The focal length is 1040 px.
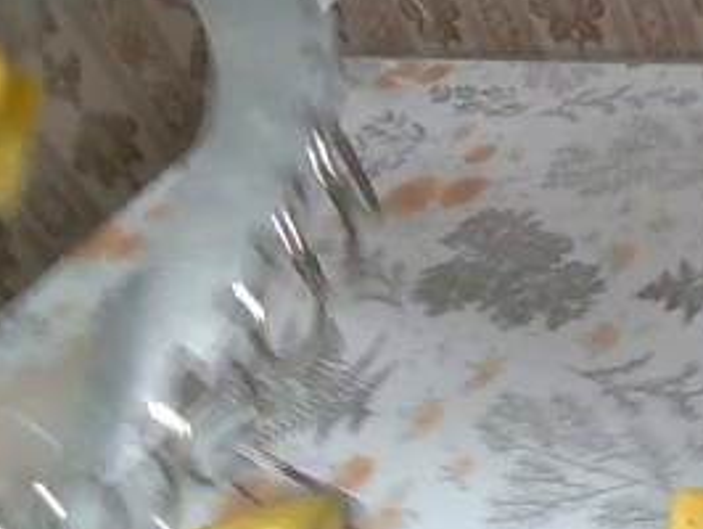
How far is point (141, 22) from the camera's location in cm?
93.8

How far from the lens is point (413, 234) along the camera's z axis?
0.644m

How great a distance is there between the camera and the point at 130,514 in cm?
17.2

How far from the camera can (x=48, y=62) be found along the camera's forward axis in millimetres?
891

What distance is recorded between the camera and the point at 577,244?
563 mm

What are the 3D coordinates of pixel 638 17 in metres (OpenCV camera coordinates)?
(0.201, -0.173, 0.695)

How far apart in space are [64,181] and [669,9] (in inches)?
20.80

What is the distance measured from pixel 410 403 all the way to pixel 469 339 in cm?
4.6

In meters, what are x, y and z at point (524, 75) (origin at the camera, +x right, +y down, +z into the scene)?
(0.126, -0.138, 0.736)

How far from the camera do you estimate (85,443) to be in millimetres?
176

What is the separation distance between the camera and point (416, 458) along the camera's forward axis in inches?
19.68

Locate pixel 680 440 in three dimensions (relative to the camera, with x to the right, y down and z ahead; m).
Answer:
(0.140, 0.075, 0.433)

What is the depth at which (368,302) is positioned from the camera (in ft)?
2.005

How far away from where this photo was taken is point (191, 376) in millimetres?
169
